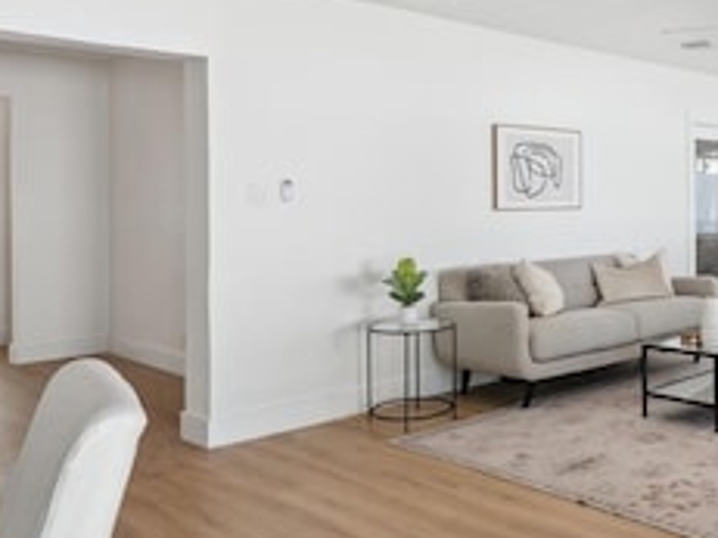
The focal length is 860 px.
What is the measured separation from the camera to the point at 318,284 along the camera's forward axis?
5.25 m

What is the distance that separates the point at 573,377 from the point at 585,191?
1.55 meters

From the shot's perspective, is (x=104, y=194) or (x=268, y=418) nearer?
(x=268, y=418)

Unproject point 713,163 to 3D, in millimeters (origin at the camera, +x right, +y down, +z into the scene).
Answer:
(3392, -1006, 7698)

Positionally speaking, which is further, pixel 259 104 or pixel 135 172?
pixel 135 172

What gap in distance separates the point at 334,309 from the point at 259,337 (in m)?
0.48

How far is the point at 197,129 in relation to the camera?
16.1 ft

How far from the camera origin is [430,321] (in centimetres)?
552

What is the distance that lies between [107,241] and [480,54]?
3.74 m

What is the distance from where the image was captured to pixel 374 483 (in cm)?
409

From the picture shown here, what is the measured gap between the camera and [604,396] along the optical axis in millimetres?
5306

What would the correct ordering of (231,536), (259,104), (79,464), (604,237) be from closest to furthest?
(79,464), (231,536), (259,104), (604,237)

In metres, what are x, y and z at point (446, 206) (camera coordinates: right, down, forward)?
(0.61, -0.42, 5.75)

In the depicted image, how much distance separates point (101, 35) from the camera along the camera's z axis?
446 centimetres

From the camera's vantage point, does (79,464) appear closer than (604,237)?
Yes

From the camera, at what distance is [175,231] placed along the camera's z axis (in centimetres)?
698

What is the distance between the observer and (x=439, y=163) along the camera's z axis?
5698 mm

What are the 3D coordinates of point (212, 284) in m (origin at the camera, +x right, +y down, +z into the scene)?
(-0.70, 0.06, 4.88)

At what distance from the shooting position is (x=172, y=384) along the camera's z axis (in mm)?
6576

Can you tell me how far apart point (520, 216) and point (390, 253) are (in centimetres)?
120

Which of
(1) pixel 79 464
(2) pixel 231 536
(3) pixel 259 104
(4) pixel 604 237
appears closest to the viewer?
(1) pixel 79 464

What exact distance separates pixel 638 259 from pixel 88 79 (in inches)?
188

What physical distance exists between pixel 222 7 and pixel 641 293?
3.38 meters
